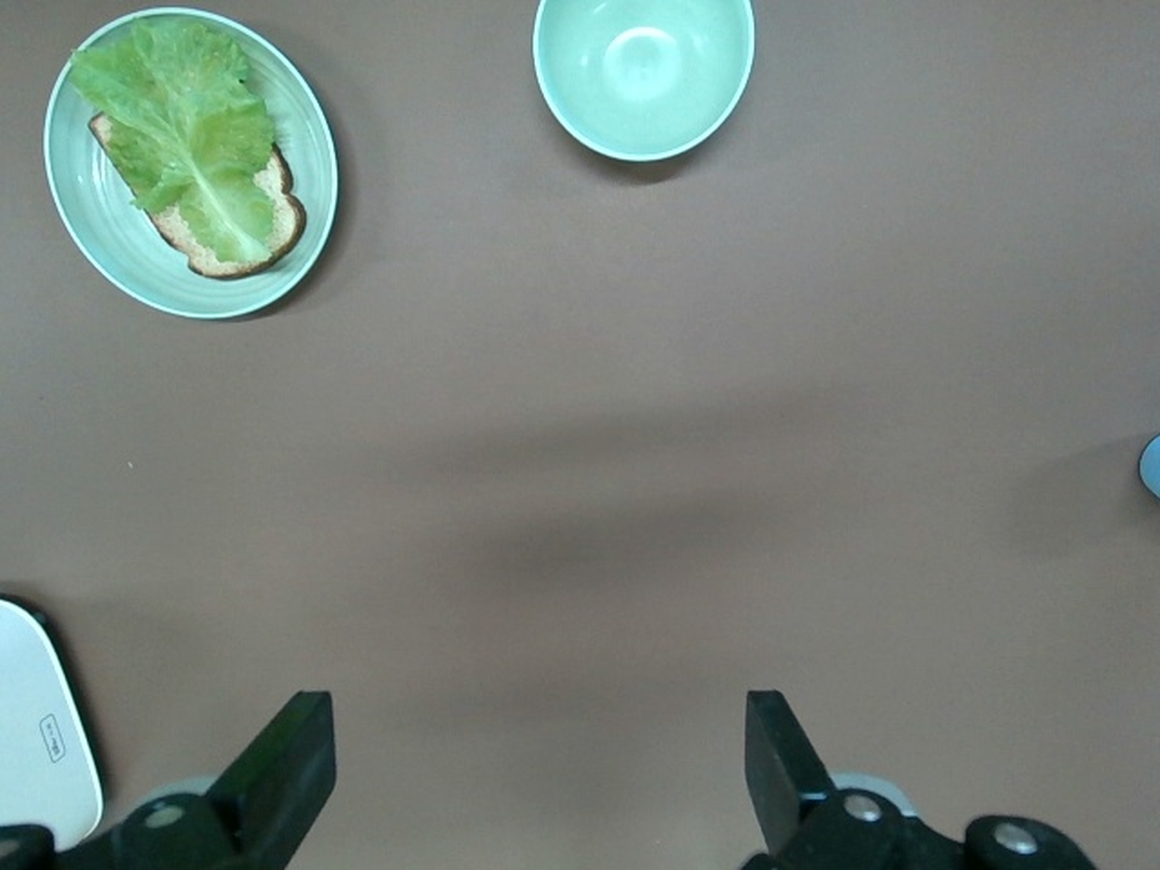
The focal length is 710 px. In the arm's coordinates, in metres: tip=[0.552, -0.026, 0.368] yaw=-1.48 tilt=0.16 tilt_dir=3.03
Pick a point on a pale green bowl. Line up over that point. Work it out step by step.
Pale green bowl: at (642, 77)
Where the gripper would land: (587, 403)
Gap right in the image ≈ 0.041 m
Gap up in the image ≈ 0.224 m
Image right, in the arm's axes = (cos(yaw), sin(yaw)) = (cos(-1.48), sin(-1.48)) = (0.091, -0.996)
Image up, in the arm's axes = (-sin(yaw), cos(yaw)) = (0.996, 0.091)
Move = gap right × image right + gap up × image up = 0.041 × (0.091, -0.996) + 0.224 × (0.996, 0.091) = (0.227, -0.020) m
New position = tip + move = (0.552, -0.026) + (0.227, -0.020) = (0.779, -0.046) m
Distance to move = √(0.227² + (-0.020)²) = 0.228 m
Lined up before moving (within 0.02 m)? 0.228 ≥ 0.02, so no
